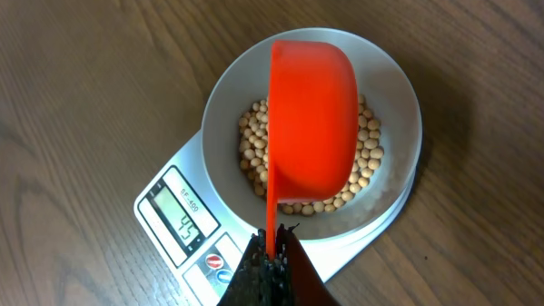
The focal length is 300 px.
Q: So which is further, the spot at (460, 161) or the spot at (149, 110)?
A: The spot at (149, 110)
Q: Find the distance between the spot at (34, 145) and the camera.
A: 0.320 m
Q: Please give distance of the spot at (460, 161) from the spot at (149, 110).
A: 0.273 m
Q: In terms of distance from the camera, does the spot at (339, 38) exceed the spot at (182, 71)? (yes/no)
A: No
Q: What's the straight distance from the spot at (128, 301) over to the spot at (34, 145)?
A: 0.207 m
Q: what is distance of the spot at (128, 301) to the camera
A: 0.260 m
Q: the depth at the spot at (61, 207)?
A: 0.296 m
